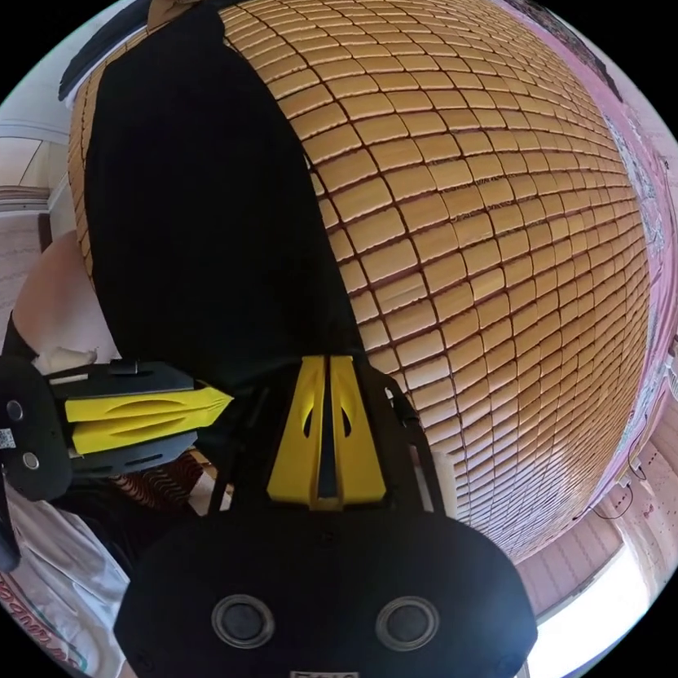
Say the depth of pixel <169, 226>. Measure in m. No need to be exact. Answer in JSON.
=> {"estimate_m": 0.12}
Check whether pixel <302, 469> lies at a greater depth than pixel <351, 176>. Answer in JSON.
=> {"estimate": false}
For this image, determine the depth of pixel <241, 351>. Measure in m. No need to be exact. Answer in JSON.
=> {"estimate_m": 0.15}
Range to pixel <389, 249>, in m? No need to be exact. Answer in JSON.
=> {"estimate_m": 0.14}
